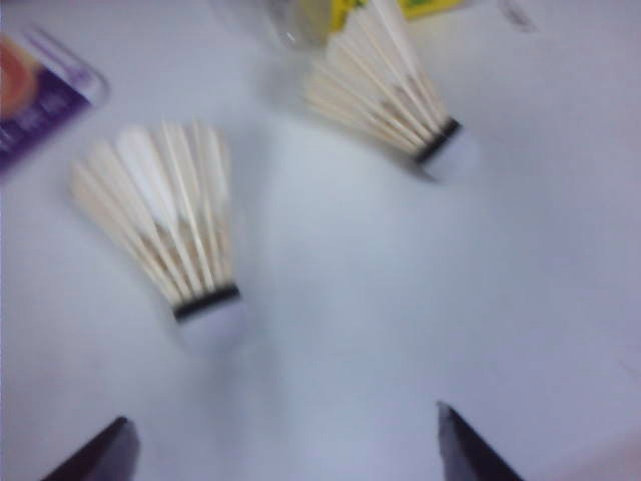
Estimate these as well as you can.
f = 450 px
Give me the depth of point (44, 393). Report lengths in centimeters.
17.7 cm
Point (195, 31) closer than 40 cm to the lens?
yes
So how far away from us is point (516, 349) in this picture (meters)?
0.196 m
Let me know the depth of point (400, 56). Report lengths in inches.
7.8 in
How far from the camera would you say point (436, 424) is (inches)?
7.2 in
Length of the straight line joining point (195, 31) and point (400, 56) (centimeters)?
12.5 cm
